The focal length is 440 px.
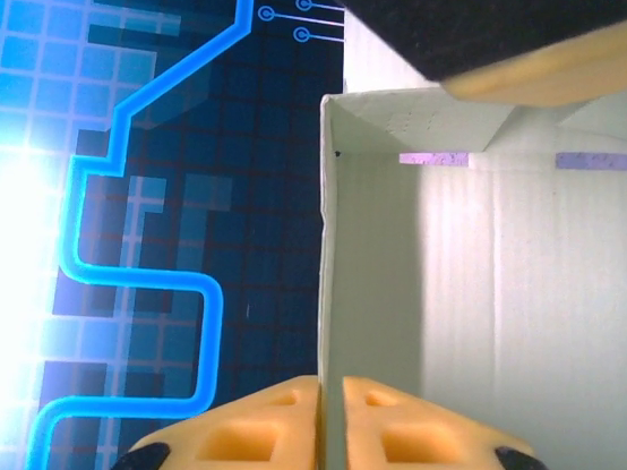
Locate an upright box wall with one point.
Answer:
(328, 251)

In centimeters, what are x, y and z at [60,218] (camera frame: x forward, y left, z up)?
(41.2, 23.4, 1.6)

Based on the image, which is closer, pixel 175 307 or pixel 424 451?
pixel 424 451

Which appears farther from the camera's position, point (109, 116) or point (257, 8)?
point (257, 8)

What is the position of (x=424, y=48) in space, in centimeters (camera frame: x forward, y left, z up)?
(6.2, -1.6, 2.6)

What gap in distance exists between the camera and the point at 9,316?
15.55 inches

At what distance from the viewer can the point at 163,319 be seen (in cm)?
41.0

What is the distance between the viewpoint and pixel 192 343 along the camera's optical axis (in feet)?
1.347

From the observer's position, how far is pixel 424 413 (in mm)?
73

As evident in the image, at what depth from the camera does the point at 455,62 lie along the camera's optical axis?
63 millimetres

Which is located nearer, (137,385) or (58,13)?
(137,385)

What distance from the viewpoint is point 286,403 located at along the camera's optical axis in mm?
79

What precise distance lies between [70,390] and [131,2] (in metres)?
0.378

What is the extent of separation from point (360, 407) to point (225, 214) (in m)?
0.371

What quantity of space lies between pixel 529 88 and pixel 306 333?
378 mm

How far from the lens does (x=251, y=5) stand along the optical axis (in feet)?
1.527

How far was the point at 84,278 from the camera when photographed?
0.407 meters

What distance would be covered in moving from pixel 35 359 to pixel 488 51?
449mm
